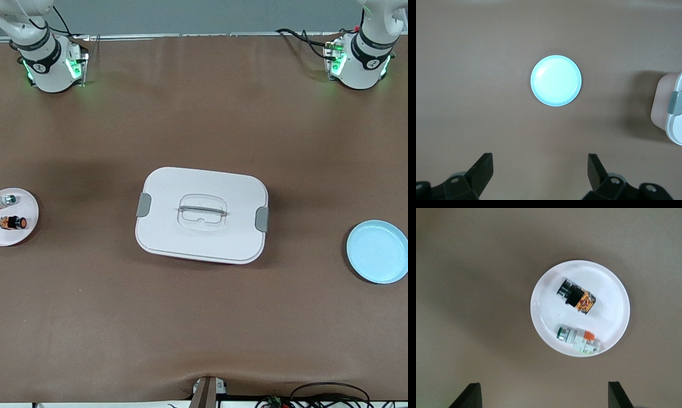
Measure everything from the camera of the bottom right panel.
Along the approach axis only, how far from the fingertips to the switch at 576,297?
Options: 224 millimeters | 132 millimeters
224 millimeters
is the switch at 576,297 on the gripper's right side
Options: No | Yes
Yes
